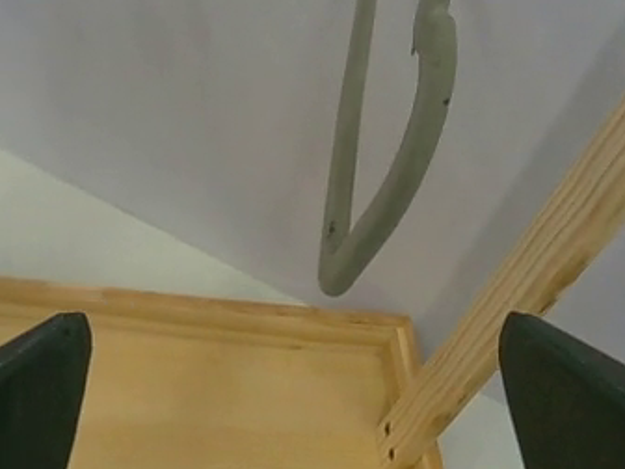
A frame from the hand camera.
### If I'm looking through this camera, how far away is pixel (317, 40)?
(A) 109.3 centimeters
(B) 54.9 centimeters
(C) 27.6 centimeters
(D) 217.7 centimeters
B

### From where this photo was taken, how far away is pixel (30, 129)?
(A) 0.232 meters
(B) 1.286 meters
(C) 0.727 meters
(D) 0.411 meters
C

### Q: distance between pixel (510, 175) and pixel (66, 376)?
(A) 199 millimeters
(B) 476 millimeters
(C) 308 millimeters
B

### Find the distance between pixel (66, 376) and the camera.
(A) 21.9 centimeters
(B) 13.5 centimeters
B

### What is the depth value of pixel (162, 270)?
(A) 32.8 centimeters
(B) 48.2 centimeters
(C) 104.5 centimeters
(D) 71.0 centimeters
D

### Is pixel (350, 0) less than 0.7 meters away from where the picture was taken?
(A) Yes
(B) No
A

